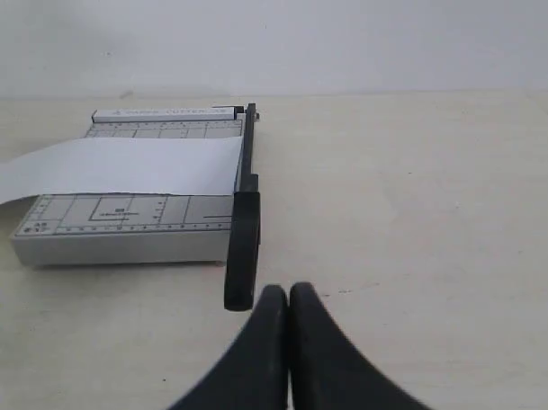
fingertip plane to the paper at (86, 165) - 0.329 m.
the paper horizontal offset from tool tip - Left 0.197 m.
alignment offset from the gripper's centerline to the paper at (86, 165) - Left 0.197 m, then down 0.053 m.
